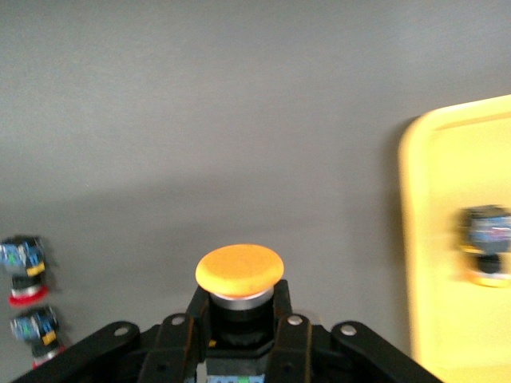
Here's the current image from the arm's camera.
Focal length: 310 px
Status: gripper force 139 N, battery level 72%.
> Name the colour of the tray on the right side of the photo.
The tray is yellow.
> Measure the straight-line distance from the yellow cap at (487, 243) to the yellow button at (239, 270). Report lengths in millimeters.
265 mm
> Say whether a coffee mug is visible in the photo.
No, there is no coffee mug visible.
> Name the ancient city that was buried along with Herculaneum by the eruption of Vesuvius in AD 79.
The city was Pompeii.
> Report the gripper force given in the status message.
The gripper force is 139 N.
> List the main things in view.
Push buttons, a tray, a gripper
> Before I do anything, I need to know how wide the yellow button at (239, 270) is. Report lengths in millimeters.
40 mm
